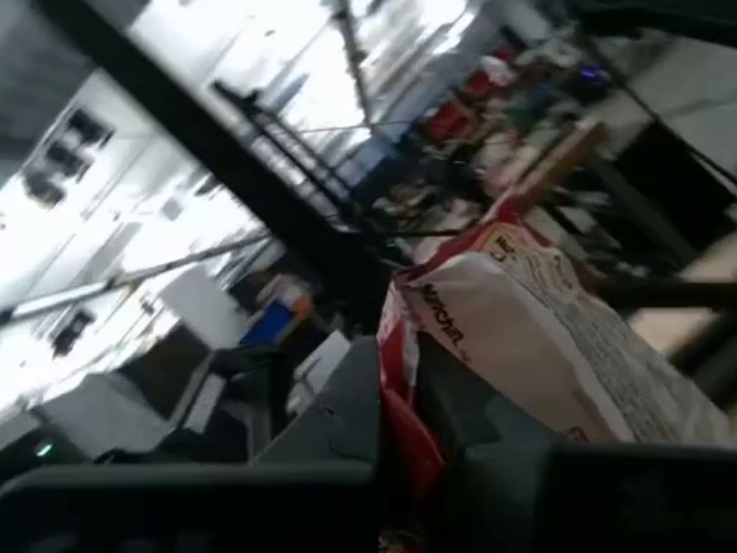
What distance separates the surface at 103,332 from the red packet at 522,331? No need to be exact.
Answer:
around 401cm
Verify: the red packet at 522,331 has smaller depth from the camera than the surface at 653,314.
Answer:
yes
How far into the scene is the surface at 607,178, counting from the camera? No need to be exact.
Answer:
around 163cm
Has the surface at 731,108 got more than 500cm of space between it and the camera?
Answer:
no
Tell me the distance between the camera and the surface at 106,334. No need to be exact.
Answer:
around 357cm
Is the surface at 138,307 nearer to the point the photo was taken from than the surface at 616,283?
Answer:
no
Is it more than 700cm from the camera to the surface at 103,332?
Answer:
no
